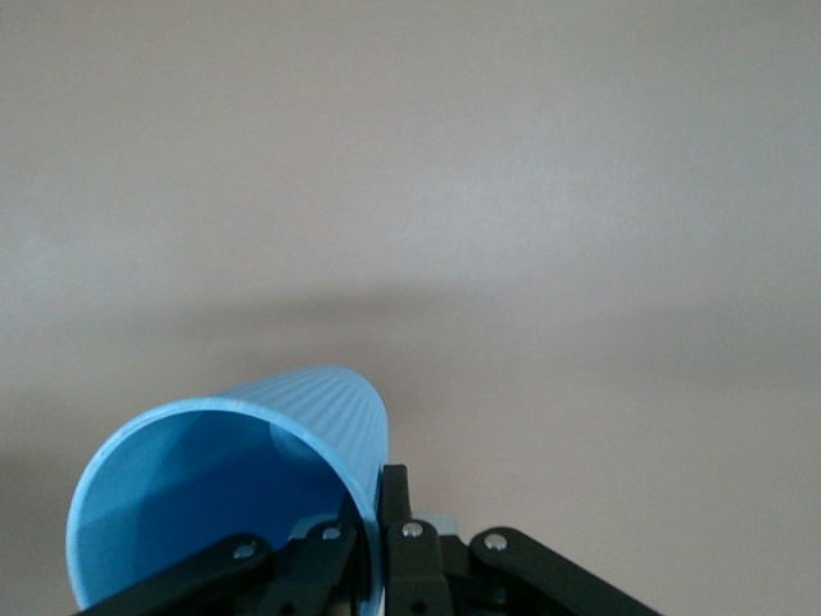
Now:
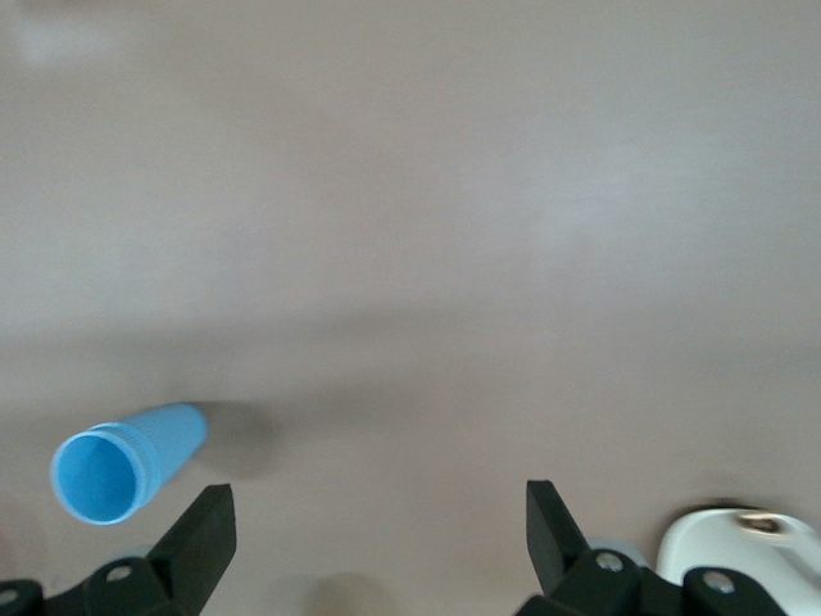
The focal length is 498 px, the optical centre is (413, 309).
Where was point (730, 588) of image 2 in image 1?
on the gripper
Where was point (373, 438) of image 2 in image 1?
[58, 512]
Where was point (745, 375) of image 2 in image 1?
[422, 448]
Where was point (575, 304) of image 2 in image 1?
[254, 377]
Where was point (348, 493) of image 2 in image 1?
[32, 571]
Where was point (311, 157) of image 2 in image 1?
out of view
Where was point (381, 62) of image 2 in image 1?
[45, 122]
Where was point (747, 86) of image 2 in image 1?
[408, 166]
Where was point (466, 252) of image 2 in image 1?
[142, 322]
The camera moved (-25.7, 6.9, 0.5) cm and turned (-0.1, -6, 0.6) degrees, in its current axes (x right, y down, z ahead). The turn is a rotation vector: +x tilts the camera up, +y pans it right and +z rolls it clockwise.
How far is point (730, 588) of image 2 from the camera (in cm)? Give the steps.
In image 1: it moves with the camera, so can't triangulate
Depth ~ 9.3 cm
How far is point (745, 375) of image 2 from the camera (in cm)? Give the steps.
In image 1: (422, 448)
Lens distortion: small
Without the rotation = (422, 448) rotated by (0.1, 6, -0.6) degrees = (476, 448)
Parallax in x = 476 - 745 = -269 px
Pixels from centre = 476 - 413 = 63 px
Depth = (focal length * move right - pixels from centre * move ahead) / parallax = (498 * (-25.7) - 63 * 0.5) / (-269) = (-12798.6 - 31.5) / (-269) = -12830.1 / (-269) = 47.7 cm
